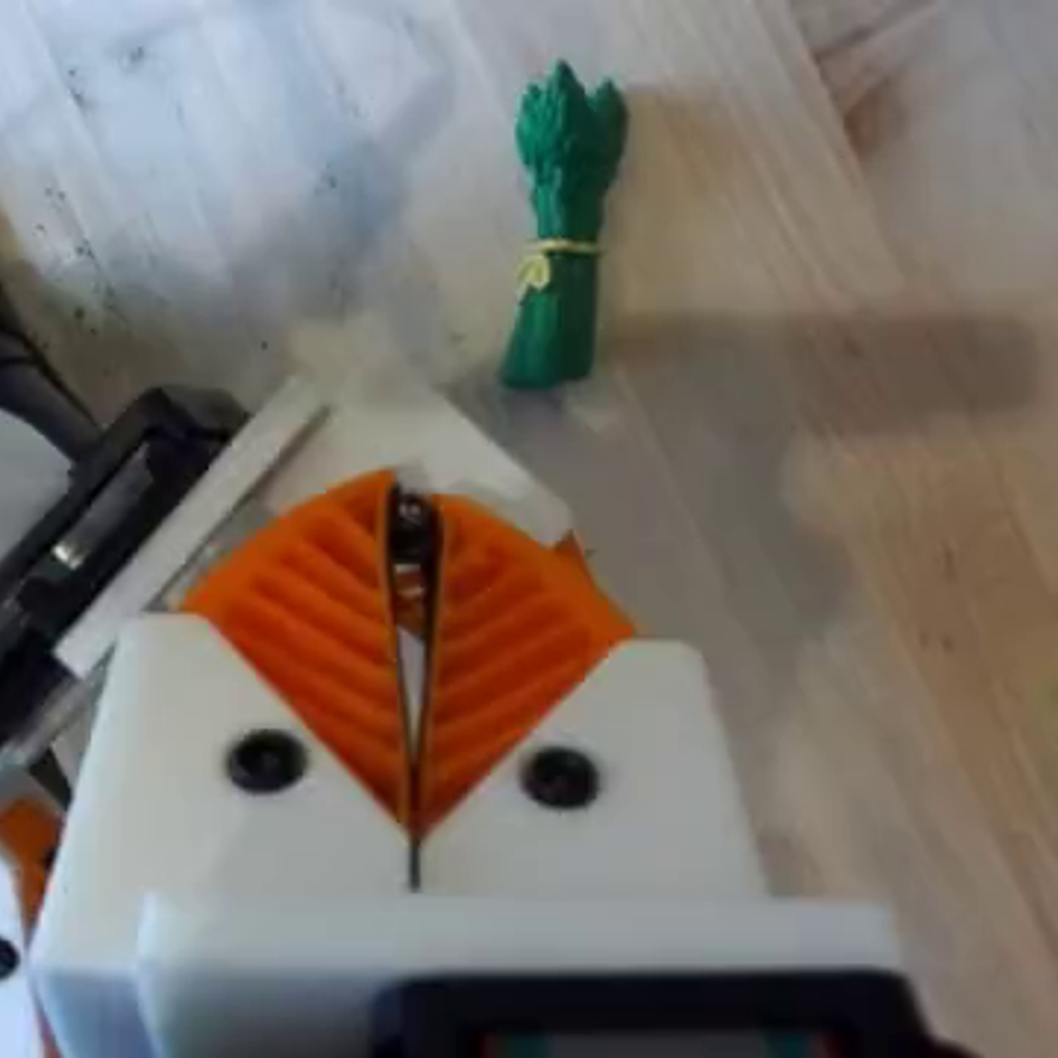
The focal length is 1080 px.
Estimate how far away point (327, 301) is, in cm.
38.5
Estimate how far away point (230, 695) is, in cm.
13.3
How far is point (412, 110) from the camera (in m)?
0.371
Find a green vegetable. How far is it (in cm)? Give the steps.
Position in the image: (562, 218)
Opposite edges: (555, 385), (573, 71)
Span in pixels = sqrt((573 - 555)^2 + (385 - 71)^2) = 315 px
True span: about 9.8 cm
Depth = focal length * true span / span in pixels = 1080 * 9.8 / 315 = 33.6 cm
